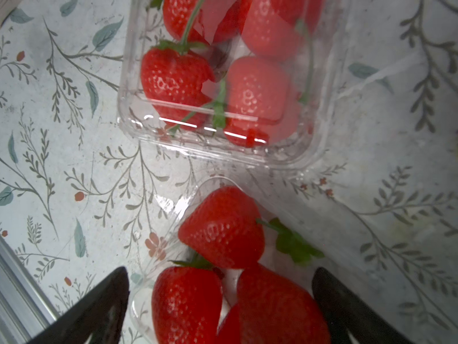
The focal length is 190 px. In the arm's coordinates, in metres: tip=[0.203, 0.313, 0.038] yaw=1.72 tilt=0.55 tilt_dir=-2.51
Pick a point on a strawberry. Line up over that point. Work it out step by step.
Strawberry: at (186, 300)
Spot straight below the gripper: (226, 275)
Gap right in the picture ≈ -0.018 m
Gap up in the picture ≈ -0.009 m
Picture right, in the arm's axes = (cos(yaw), sin(yaw)) = (cos(1.72), sin(1.72)) = (-0.149, 0.989)
Picture up, in the arm's axes = (-sin(yaw), cos(yaw)) = (-0.989, -0.149)
Move = gap right · picture right + gap up · picture up = -0.018 · (-0.149, 0.989) + (-0.009) · (-0.989, -0.149) = (0.012, -0.016) m
Target = tip + move = (0.203, 0.313) + (0.012, -0.016) = (0.215, 0.297) m
Distance to move = √(0.012² + (-0.016)²) = 0.02000 m
Lined up before moving (within 0.02 m)? 0.02000 ≥ 0.02, so no
